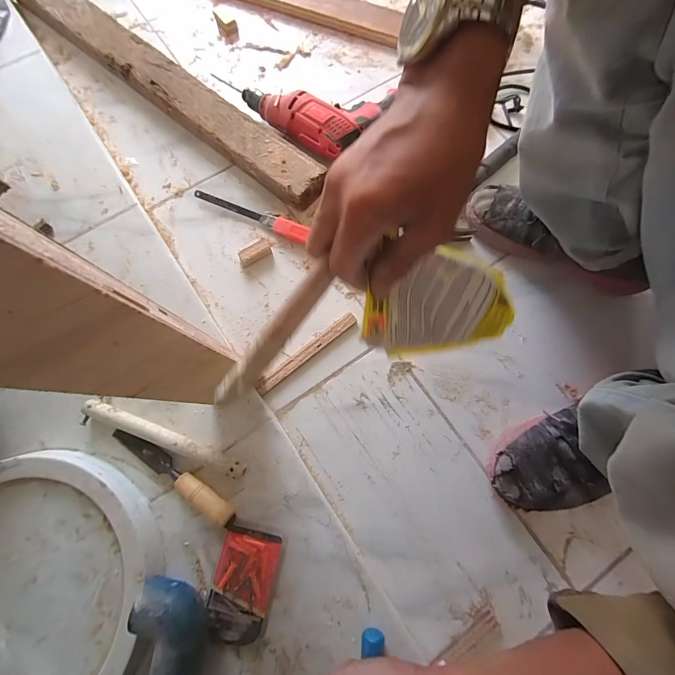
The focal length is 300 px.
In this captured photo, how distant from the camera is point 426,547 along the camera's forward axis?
1.313 feet

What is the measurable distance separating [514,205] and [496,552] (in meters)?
0.494

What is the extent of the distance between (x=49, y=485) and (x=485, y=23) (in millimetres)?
595

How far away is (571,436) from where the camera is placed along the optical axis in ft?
1.224

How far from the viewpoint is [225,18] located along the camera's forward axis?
2.008 feet

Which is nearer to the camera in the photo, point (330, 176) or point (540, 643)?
point (330, 176)

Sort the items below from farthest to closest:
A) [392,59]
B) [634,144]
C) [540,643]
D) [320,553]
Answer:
[392,59], [320,553], [634,144], [540,643]

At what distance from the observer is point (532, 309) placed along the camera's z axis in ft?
1.572

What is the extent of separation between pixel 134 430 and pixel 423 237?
421 mm

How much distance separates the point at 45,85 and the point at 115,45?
149 millimetres

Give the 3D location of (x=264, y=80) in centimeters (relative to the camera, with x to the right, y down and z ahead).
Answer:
(-14.0, -49.0, 58.2)

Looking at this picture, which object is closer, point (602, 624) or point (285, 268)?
point (602, 624)

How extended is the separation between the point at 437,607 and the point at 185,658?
0.291 metres

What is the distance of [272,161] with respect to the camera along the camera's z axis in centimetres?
49.2

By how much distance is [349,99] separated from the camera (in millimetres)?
582

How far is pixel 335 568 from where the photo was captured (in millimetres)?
374

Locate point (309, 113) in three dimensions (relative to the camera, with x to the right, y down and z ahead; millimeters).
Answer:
(-45, -364, 495)

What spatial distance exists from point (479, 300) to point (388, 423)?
0.225 metres

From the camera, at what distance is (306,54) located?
60.0 centimetres

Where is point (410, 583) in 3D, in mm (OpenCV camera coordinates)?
(92, 311, 384)

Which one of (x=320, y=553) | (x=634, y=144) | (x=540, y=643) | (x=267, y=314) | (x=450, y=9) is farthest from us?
(x=267, y=314)

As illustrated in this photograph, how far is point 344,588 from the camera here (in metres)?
0.366
